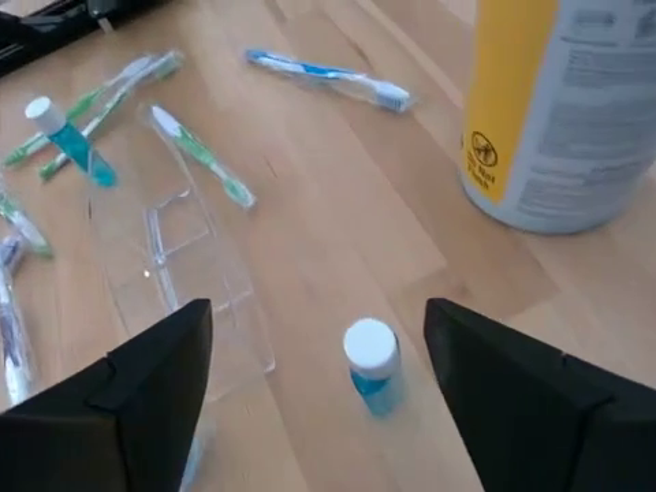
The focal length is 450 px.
Which is the more faraway one, the white cap at (371, 339) or the small bottle at (43, 111)?
The small bottle

How wide is the white cap at (371, 339) where the fingers would close on it?
2.2 centimetres

